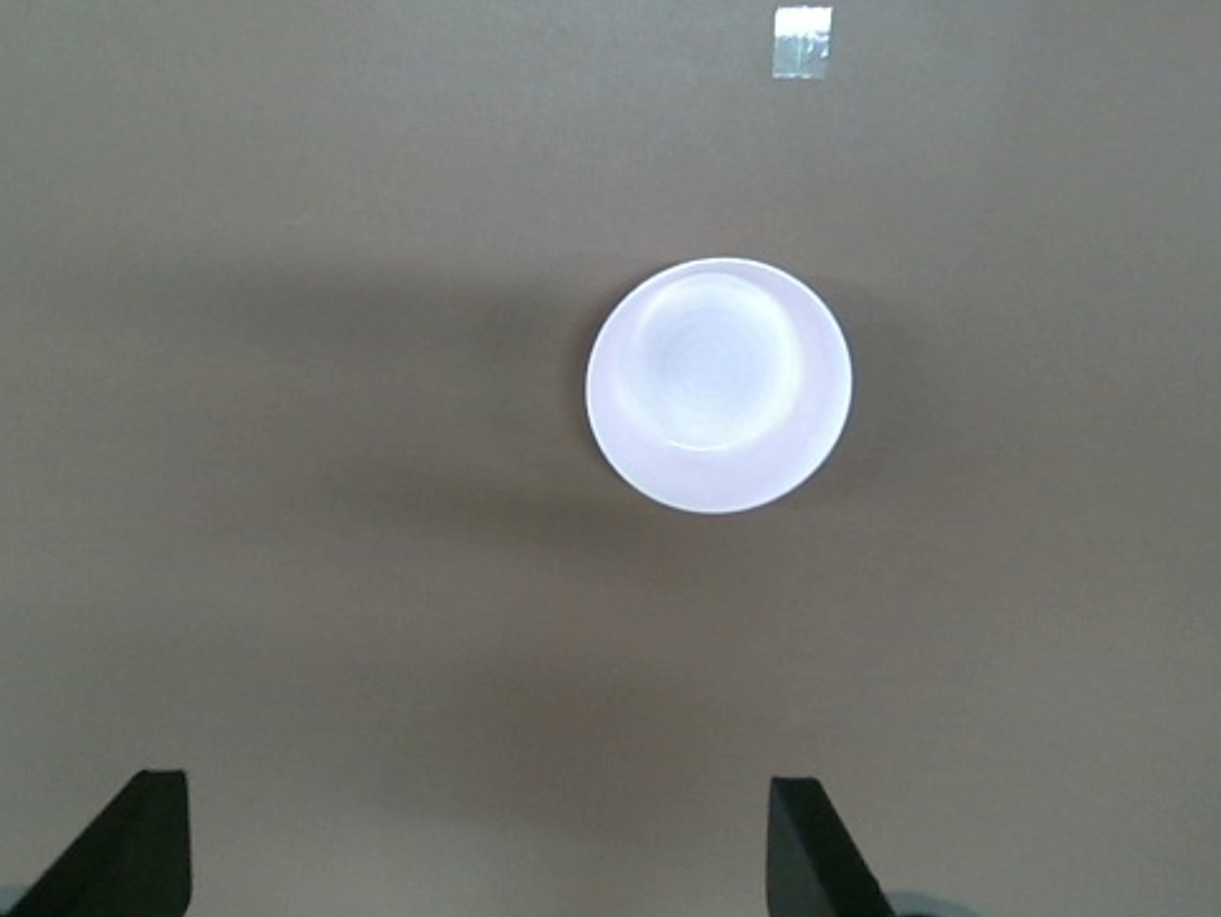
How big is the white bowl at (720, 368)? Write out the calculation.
Actual size ≈ 12.4 cm
Opposite edges: (586, 386), (849, 386)
Apparent size = 849 - 586 = 263 px
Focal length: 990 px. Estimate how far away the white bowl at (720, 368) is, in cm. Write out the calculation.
Distance = focal length * actual size / apparent size = 990 * 12.4 / 263 = 46.7 cm
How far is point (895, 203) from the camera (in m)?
0.460
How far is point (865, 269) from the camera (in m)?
0.470
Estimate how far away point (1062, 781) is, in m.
0.548
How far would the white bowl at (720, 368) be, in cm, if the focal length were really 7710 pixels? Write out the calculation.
Distance = focal length * actual size / apparent size = 7710 * 12.4 / 263 = 363.5 cm
